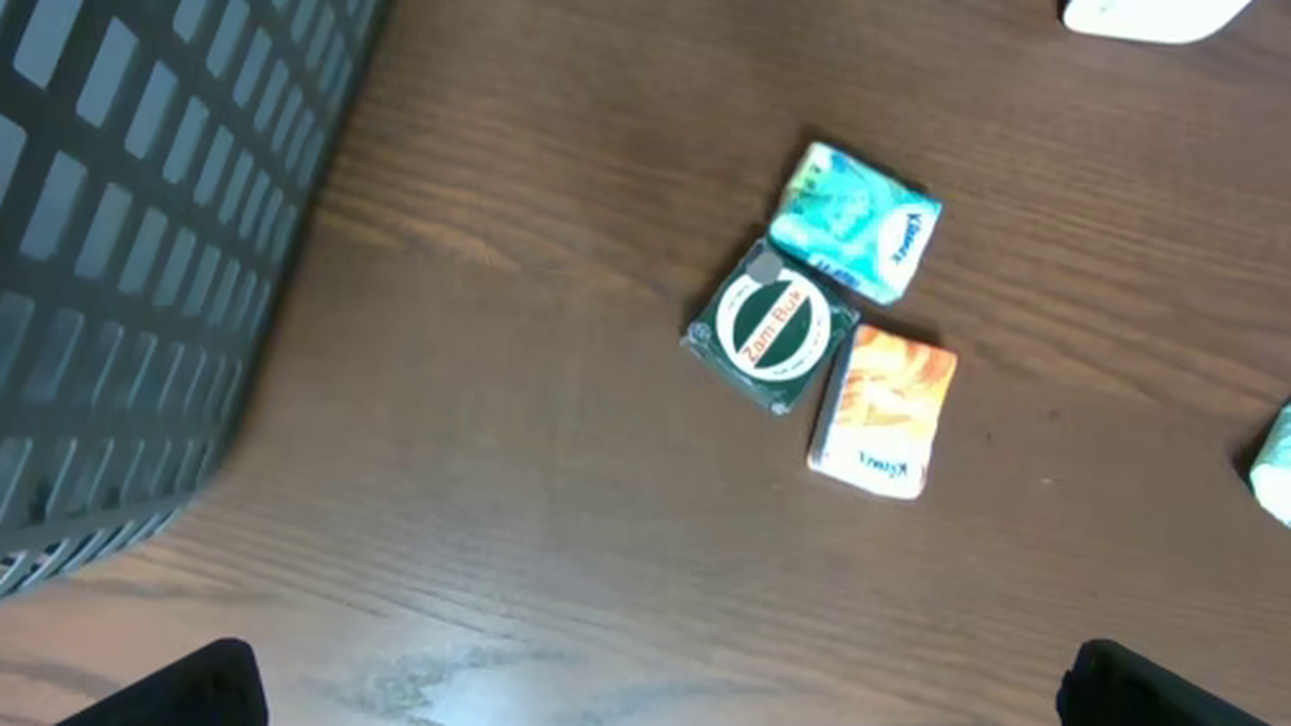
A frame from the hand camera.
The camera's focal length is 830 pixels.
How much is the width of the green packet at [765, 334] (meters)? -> 0.061 m.
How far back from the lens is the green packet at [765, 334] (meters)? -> 0.401 m.
